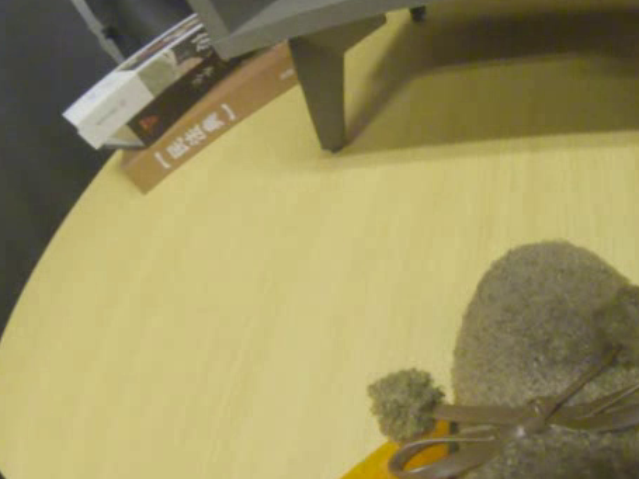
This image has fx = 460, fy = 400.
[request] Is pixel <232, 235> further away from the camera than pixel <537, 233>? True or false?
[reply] True
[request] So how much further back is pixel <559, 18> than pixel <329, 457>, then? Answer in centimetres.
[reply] By about 16.7 centimetres.
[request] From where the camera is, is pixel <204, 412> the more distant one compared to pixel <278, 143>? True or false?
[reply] False
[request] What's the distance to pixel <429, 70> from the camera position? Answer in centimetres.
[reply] Roughly 37.3 centimetres from the viewpoint.
